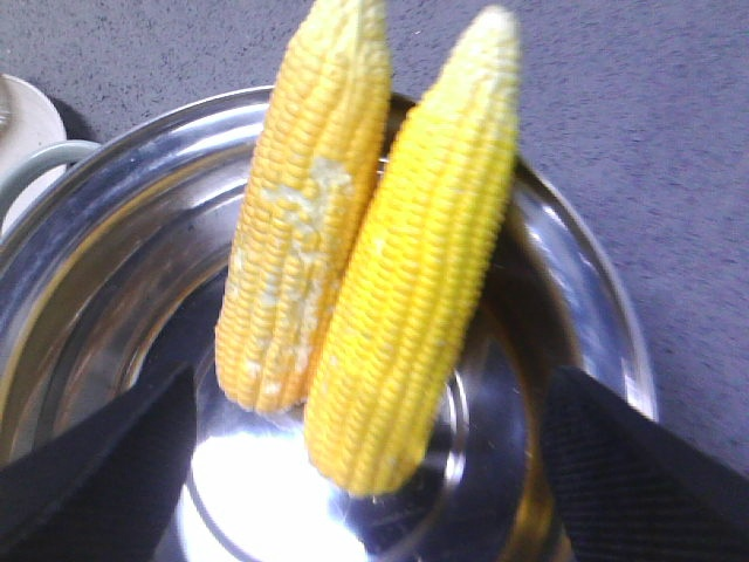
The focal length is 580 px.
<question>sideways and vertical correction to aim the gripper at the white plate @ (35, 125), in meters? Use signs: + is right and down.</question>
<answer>-0.231, -0.014</answer>
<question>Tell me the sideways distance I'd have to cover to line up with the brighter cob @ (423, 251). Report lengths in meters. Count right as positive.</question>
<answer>0.016</answer>
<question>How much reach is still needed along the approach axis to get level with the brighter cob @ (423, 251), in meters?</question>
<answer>0.076</answer>
